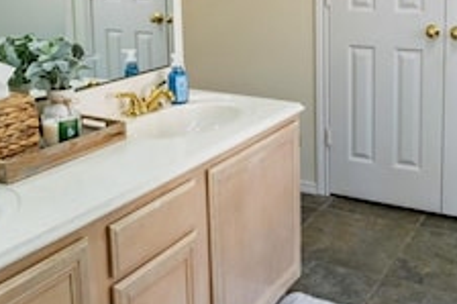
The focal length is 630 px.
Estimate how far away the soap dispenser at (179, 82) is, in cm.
237.9
